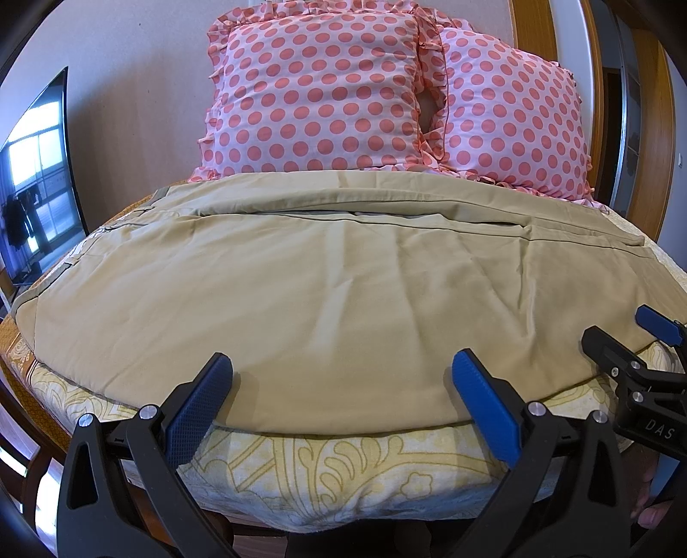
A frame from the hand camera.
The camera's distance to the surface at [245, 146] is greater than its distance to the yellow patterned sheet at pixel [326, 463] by 34.4 centimetres.
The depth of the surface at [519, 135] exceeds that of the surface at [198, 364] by 25.0 centimetres.
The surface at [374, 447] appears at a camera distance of 8.2 centimetres.
